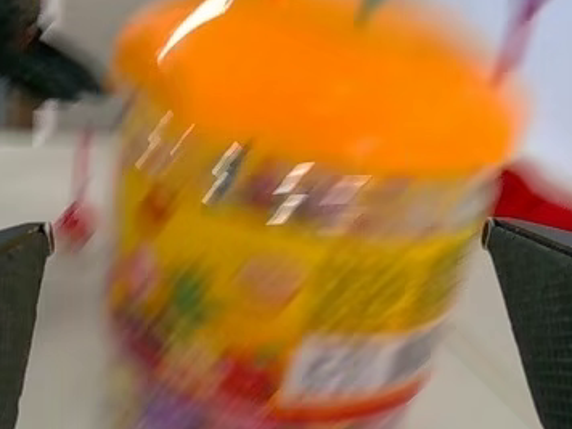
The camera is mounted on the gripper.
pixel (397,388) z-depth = 21cm
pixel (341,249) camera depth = 18cm
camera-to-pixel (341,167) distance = 17cm
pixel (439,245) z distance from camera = 19cm
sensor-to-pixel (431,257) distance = 19cm
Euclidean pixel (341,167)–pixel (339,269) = 3cm
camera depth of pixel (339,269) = 18cm
